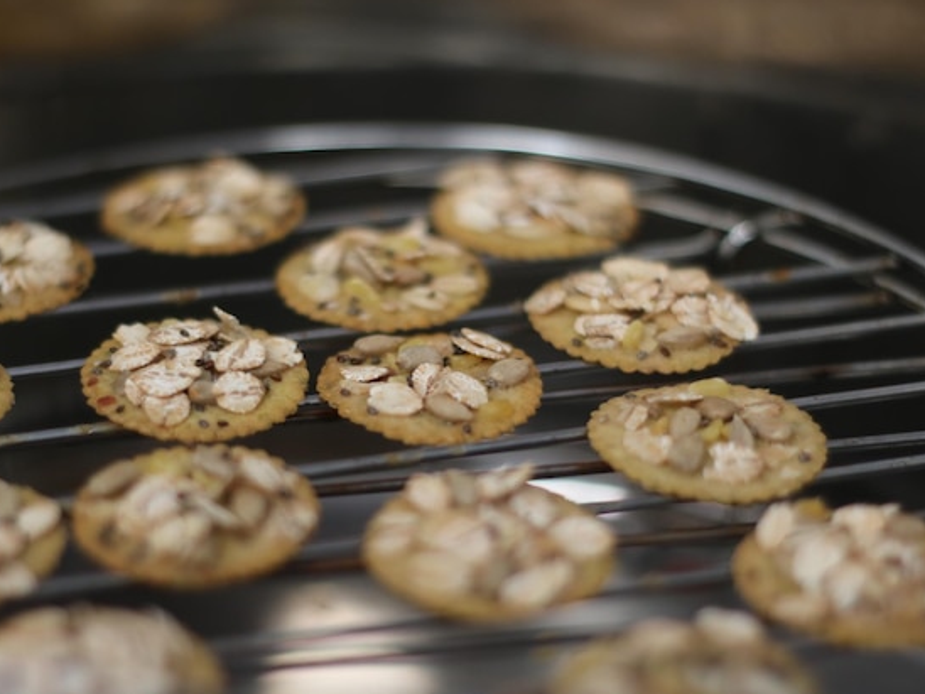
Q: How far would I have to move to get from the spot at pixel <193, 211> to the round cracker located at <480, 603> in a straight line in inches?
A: 6 inches
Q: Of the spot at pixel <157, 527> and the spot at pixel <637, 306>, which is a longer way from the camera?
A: The spot at pixel <637, 306>
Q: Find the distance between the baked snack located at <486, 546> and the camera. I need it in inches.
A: 14 inches
